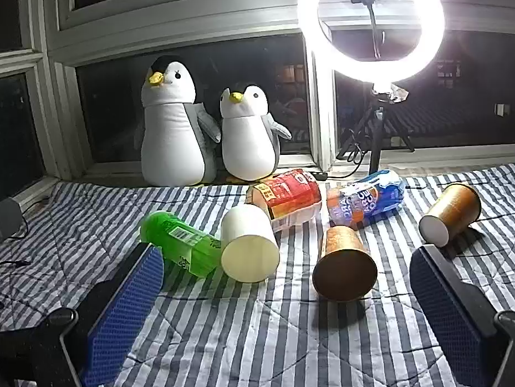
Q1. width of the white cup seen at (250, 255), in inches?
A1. 2.8 inches, roughly.

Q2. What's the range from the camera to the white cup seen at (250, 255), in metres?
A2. Depth: 0.414 metres.

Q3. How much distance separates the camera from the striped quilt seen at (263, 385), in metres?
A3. 0.270 metres or so.

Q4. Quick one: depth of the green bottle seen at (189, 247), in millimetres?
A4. Roughly 421 millimetres from the viewpoint.

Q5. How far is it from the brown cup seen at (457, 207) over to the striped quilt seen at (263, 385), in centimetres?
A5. It comes to 34.8 centimetres.

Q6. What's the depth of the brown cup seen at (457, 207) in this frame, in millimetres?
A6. Around 441 millimetres.

